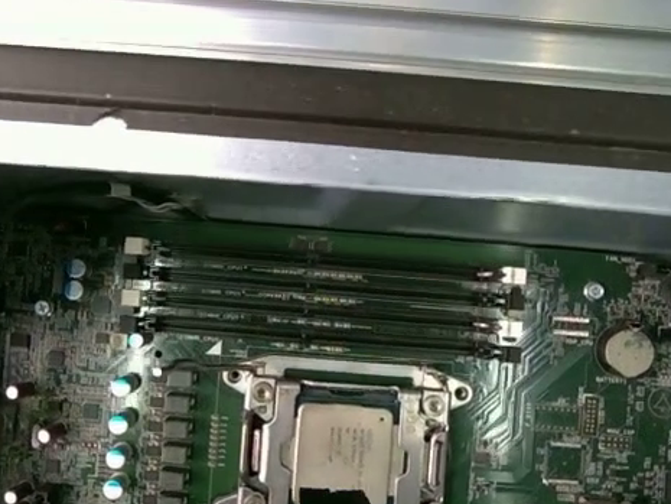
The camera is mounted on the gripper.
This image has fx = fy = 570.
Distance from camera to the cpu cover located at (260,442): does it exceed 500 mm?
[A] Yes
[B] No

[B]

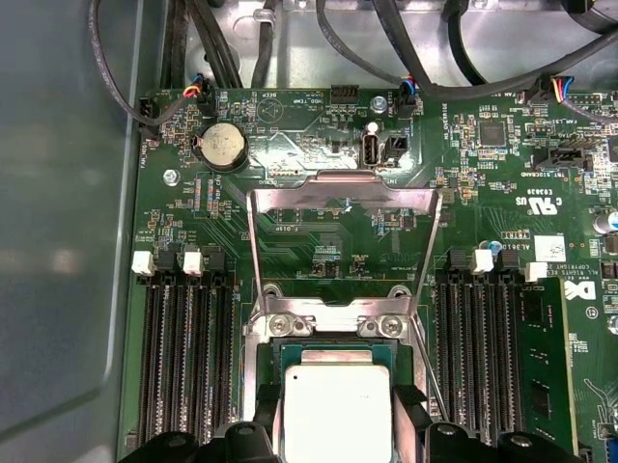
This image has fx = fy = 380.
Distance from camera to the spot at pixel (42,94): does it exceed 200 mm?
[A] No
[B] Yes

[A]

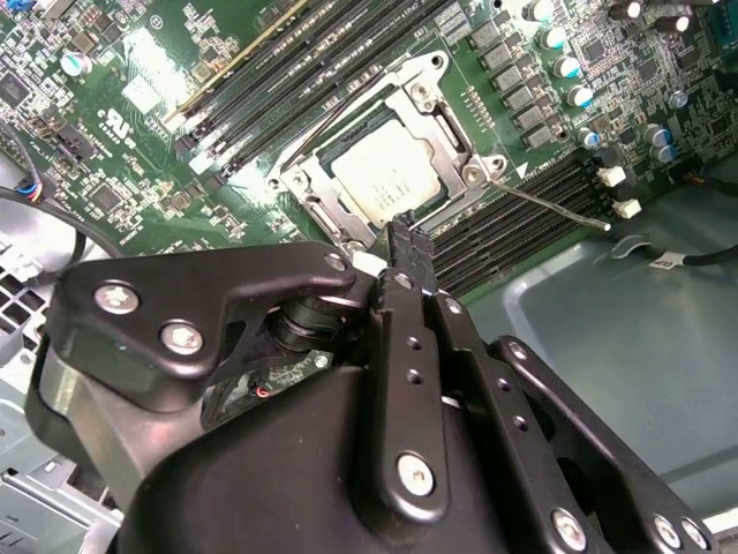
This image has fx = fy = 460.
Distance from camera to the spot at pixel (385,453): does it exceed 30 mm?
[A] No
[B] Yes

[B]

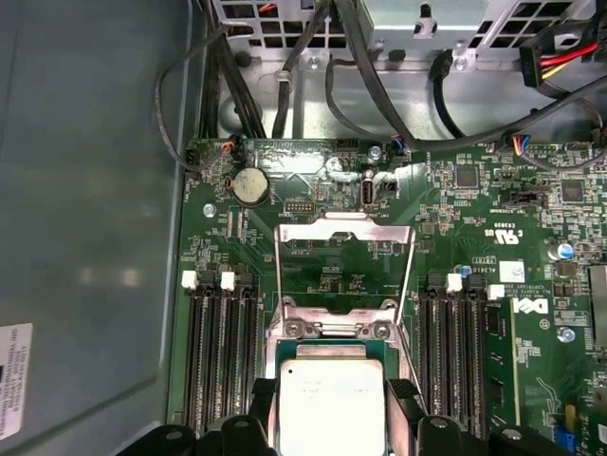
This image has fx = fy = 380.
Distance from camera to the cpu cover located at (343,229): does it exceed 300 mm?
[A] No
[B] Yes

[A]

